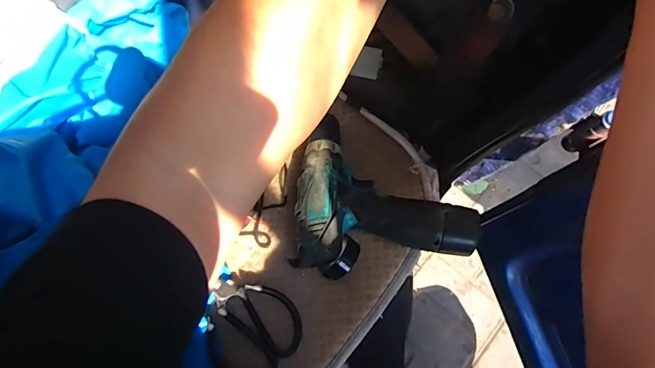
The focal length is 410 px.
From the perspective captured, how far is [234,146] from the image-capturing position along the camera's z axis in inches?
8.88

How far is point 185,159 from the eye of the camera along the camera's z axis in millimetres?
217

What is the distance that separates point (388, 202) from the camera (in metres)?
0.453

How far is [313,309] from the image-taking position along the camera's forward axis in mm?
440

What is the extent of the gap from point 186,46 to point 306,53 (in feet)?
0.216

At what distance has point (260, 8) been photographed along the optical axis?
0.676 feet

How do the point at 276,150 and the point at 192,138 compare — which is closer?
the point at 192,138

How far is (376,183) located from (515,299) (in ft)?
0.657

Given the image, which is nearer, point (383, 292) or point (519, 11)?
point (519, 11)

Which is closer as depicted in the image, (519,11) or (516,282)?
(519,11)

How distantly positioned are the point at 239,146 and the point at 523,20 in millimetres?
258

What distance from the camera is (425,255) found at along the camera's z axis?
890 millimetres

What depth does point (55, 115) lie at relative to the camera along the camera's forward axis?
32.3 centimetres

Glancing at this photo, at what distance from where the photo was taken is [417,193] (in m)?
0.490

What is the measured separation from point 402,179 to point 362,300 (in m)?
0.151

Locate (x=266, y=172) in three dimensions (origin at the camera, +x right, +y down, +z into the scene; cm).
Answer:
(-3.7, -0.7, 24.9)

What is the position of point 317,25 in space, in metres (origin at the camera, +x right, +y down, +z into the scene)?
(-0.005, -0.081, 0.211)

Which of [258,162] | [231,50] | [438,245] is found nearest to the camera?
[231,50]

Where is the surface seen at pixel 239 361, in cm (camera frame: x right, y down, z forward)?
(-8.6, 17.3, 40.6)

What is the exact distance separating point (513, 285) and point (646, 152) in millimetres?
329

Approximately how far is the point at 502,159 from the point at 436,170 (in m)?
0.075

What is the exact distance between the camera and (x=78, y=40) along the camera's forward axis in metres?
0.361

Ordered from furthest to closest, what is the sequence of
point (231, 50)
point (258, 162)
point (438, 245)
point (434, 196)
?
point (434, 196) → point (438, 245) → point (258, 162) → point (231, 50)
